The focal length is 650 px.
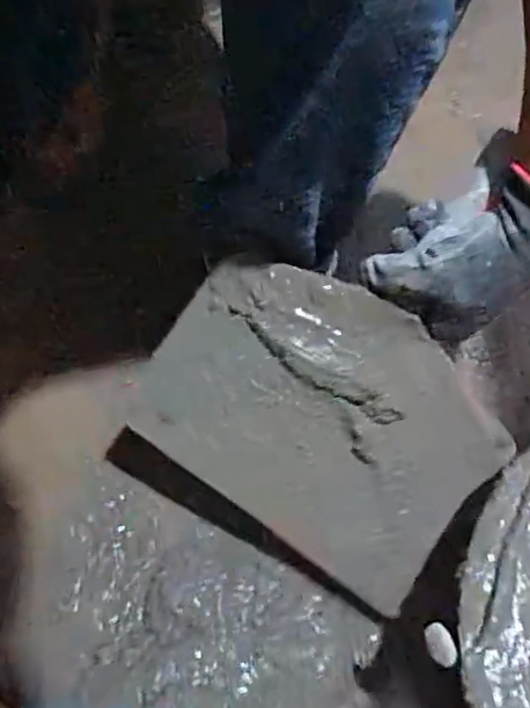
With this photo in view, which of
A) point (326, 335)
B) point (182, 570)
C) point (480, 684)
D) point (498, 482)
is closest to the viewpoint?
point (480, 684)

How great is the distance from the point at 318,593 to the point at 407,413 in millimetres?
152

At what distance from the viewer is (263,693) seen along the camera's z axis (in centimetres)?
46.7

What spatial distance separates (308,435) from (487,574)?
0.150 meters

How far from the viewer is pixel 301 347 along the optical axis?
1.536 feet

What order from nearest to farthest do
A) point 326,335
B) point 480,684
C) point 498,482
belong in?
1. point 480,684
2. point 498,482
3. point 326,335

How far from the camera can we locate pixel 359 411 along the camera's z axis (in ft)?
1.526

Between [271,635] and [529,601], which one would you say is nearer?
[529,601]

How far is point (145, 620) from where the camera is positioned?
1.650 ft

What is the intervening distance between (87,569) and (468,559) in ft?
0.960

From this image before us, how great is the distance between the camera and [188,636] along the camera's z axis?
1.598 ft

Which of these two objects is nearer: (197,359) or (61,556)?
(197,359)

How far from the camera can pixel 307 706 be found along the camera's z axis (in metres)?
0.465

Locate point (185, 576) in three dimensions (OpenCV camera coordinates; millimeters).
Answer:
(-58, 165, 511)

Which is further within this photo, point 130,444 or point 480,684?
point 130,444

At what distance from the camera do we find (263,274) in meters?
0.465

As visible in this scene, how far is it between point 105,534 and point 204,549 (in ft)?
0.270

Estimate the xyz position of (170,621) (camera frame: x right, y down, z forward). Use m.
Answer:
(-0.067, 0.192, 0.496)

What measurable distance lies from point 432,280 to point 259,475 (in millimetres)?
183

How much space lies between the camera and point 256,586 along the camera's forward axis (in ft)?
1.639

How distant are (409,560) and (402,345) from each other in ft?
0.485

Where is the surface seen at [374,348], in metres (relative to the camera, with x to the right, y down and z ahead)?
(0.078, -0.004, 0.461)

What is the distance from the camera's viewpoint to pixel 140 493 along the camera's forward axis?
1.798ft
